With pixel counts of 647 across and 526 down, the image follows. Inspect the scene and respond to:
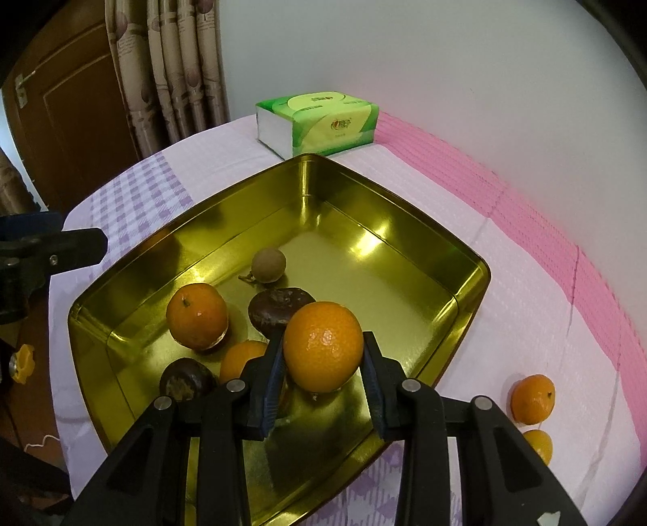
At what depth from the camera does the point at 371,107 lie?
10.37 inches

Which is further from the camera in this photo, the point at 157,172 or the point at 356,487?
the point at 157,172

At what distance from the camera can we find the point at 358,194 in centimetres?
18.9

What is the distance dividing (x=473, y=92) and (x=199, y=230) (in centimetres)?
41.7

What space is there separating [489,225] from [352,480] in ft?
0.90

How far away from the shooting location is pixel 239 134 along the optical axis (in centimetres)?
32.1

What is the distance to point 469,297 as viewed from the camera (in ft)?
0.48

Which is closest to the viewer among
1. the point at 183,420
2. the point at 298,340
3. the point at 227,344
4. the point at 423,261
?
the point at 183,420

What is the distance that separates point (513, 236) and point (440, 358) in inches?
8.47

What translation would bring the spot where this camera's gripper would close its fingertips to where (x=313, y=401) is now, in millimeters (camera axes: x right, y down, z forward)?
(-5, 38, 4)

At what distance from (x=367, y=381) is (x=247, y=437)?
0.05 metres

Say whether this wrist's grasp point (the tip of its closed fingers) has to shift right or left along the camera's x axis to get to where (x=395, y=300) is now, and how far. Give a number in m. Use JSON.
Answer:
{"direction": "right", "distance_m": 0.052}

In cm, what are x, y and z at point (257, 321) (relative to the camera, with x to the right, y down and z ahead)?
(-3.5, 2.5, 13.3)

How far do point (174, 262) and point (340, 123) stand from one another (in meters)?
0.23

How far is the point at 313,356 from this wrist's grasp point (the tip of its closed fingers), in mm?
36

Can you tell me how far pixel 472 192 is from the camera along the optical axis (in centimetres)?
26.5

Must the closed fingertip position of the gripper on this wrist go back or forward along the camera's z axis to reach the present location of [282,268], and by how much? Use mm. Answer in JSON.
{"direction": "forward", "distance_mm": 38}

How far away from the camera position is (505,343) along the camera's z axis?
15.4 cm

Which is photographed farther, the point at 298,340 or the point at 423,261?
the point at 423,261

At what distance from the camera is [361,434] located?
0.12 m

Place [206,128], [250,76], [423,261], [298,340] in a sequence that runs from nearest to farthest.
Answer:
[298,340] < [423,261] < [250,76] < [206,128]

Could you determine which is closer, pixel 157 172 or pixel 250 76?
pixel 157 172

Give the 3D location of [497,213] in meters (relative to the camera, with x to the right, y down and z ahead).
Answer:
(0.219, -0.076, 0.247)

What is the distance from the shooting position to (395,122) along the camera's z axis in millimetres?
370

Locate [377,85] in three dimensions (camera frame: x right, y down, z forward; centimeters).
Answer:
(10.9, -36.6, 37.2)

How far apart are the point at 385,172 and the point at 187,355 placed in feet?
0.88

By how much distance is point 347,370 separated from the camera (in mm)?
96
